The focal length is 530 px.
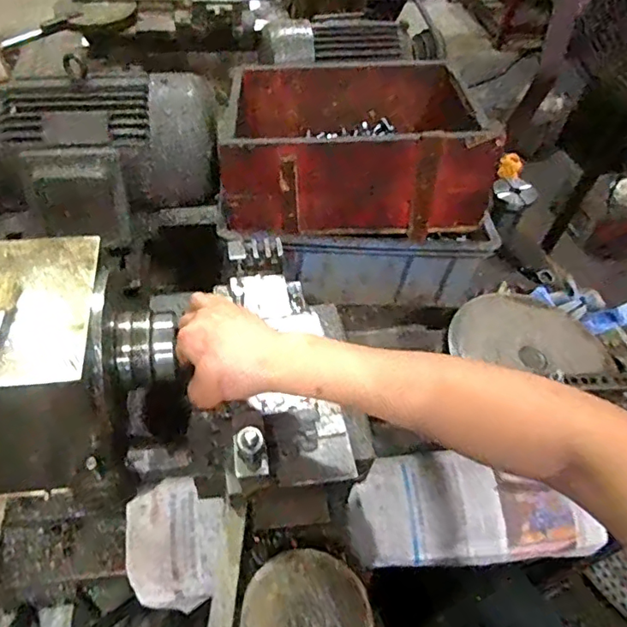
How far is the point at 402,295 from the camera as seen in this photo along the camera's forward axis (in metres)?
0.849

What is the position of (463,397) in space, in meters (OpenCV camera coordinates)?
(0.099, 0.053, 0.377)

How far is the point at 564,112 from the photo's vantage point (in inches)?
99.68

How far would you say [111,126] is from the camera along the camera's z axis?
637mm

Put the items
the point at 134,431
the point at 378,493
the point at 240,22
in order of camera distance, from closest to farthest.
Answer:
the point at 134,431 < the point at 378,493 < the point at 240,22

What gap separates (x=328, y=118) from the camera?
841 mm

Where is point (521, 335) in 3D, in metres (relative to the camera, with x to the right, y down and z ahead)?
(0.243, 0.020, 0.662)

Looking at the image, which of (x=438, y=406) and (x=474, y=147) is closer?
(x=438, y=406)

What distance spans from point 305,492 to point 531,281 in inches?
23.39

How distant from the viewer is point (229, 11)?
108.3cm

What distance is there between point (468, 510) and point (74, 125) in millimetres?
661

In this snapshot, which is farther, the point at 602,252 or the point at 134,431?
the point at 602,252

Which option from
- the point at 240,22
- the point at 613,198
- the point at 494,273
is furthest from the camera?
the point at 613,198

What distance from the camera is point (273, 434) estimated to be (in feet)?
1.582

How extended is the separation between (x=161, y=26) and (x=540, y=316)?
103.7 cm

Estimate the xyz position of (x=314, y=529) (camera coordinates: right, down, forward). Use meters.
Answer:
(-0.002, 0.185, 0.488)

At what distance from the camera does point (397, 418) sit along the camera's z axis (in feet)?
1.303

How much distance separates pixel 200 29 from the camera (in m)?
1.098

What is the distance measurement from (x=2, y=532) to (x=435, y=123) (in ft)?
2.715

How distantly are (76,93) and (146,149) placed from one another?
0.116 metres

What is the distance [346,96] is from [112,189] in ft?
1.344

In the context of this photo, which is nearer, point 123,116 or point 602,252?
point 123,116

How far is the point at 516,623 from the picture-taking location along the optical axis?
0.643 meters
